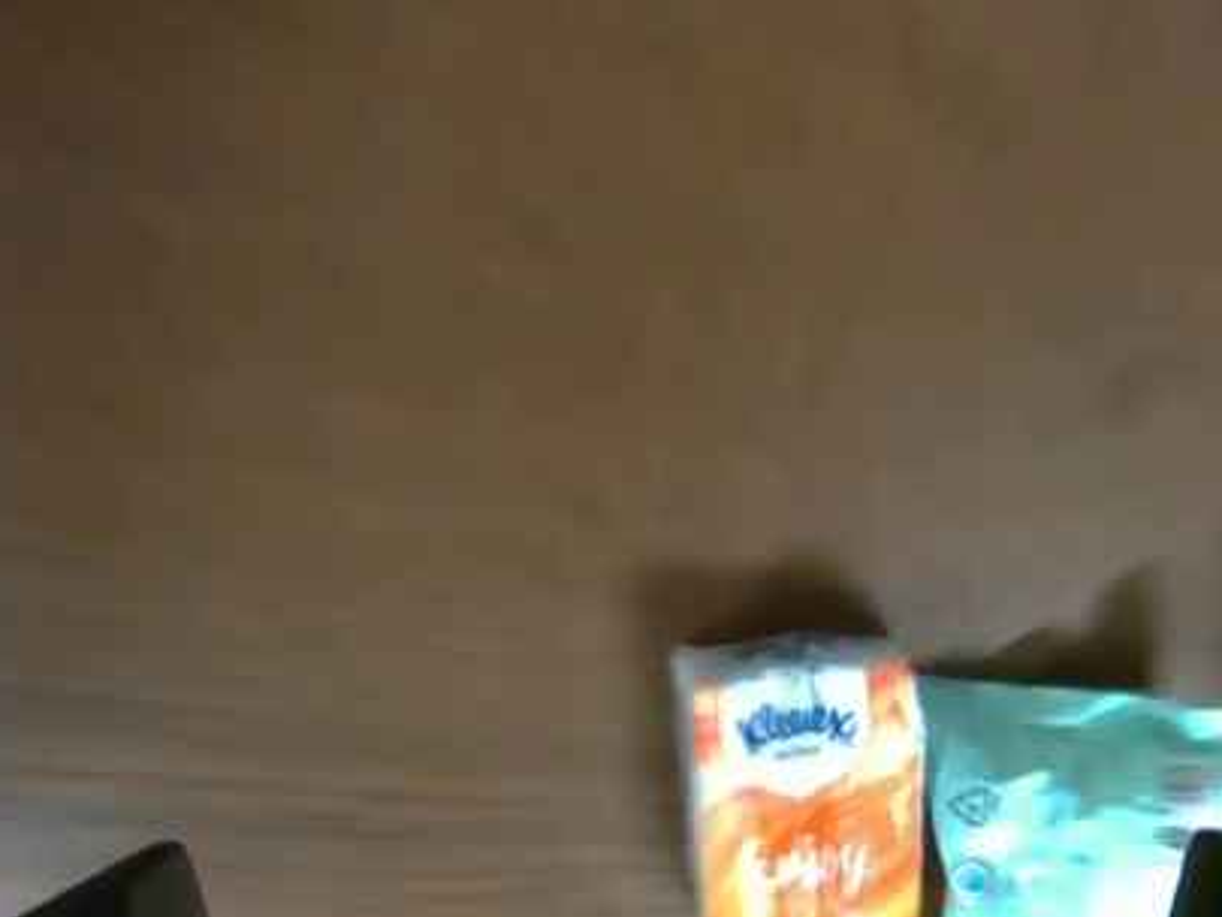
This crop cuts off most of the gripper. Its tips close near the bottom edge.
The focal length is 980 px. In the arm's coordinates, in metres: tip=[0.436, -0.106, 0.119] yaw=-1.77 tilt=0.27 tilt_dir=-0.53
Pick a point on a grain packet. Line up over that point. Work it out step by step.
Grain packet: at (798, 704)
Going straight down, the gripper lands at: (640, 575)
Offset right in the image ≈ 0.033 m
Offset up in the image ≈ -0.023 m
Image right, in the arm's axes = (cos(yaw), sin(yaw)) = (cos(-1.77), sin(-1.77)) = (-0.198, -0.980)
Image up, in the arm's axes = (-sin(yaw), cos(yaw)) = (0.980, -0.198)
Move = offset right · image right + offset up · image up = 0.033 · (-0.198, -0.980) + (-0.023) · (0.980, -0.198) = (-0.029, -0.028) m
Target = tip + move = (0.436, -0.106) + (-0.029, -0.028) = (0.407, -0.134) m
Length of the move = √((-0.029)² + (-0.028)²) = 0.040 m
Lined up before the move (within 0.02 m)? 0.040 ≥ 0.02, so no
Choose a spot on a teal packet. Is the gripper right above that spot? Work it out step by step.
Teal packet: at (1078, 773)
Going straight down, the gripper lands at: (640, 575)
Offset right in the image ≈ 0.097 m
Offset up in the image ≈ -0.041 m
Image right, in the arm's axes = (cos(yaw), sin(yaw)) = (cos(-1.77), sin(-1.77)) = (-0.198, -0.980)
Image up, in the arm's axes = (-sin(yaw), cos(yaw)) = (0.980, -0.198)
Move = offset right · image right + offset up · image up = 0.097 · (-0.198, -0.980) + (-0.041) · (0.980, -0.198) = (-0.059, -0.087) m
Target = tip + move = (0.436, -0.106) + (-0.059, -0.087) = (0.377, -0.193) m
Length of the move = √((-0.059)² + (-0.087)²) = 0.105 m
Lined up (within 0.02 m)? 0.105 ≥ 0.02, so no
